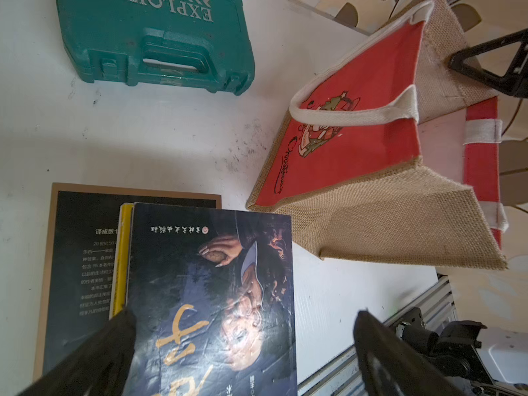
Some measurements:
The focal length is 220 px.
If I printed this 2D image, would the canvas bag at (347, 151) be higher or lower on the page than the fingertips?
higher
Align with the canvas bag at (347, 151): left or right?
right
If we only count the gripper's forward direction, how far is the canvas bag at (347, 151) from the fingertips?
15.9 cm
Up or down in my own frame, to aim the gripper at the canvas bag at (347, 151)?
up
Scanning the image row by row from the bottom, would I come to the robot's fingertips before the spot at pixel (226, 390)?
no
